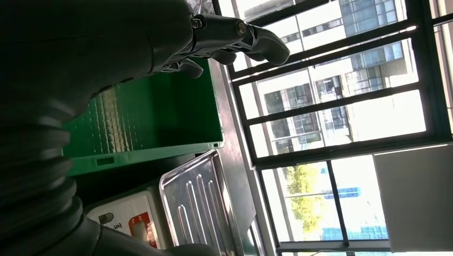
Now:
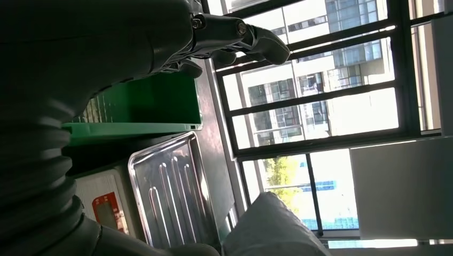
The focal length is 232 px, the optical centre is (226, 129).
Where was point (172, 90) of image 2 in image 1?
[194, 109]
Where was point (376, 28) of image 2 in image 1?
[395, 29]
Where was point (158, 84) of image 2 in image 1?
[181, 104]
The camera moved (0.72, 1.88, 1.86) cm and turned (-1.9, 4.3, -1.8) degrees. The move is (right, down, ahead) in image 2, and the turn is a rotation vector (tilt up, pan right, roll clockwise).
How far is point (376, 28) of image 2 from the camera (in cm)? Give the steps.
Same point in image 1: (395, 29)
Lens distortion: small
With the camera's turn undone = (395, 29) rotated by (1.9, -4.3, 1.8) degrees = (375, 30)
Parallax in y = 30 - 28 = 2 px, too small to triangulate
Estimated depth: about 266.0 cm
